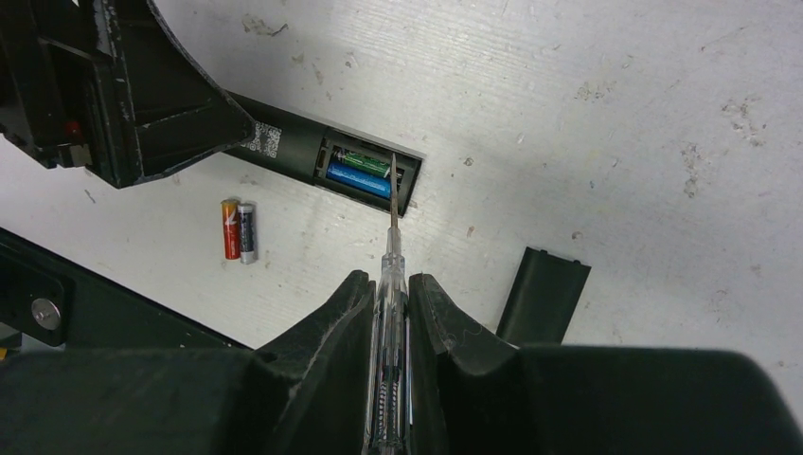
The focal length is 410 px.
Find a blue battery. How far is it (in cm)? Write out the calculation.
Pixel: (344, 174)
Edges: (327, 168), (390, 190)
Apparent size = √((390 − 327)² + (190 − 168)²) = 67 px
Physical size ≈ 4.2 cm
Distance from the camera = focal length × physical size / apparent size = 410 × 4.2 / 67 = 25.7 cm
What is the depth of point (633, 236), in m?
0.24
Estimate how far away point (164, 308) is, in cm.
33.3
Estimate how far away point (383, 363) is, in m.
0.11
